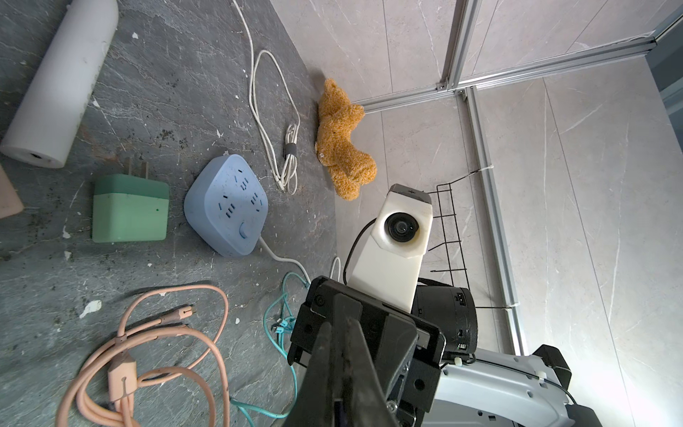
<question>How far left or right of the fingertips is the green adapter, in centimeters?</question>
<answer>15.3 cm to the left</answer>
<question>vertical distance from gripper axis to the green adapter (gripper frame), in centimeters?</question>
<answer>1.2 cm up</answer>
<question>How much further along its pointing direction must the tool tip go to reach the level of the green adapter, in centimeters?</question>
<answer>Roughly 9.5 cm</answer>
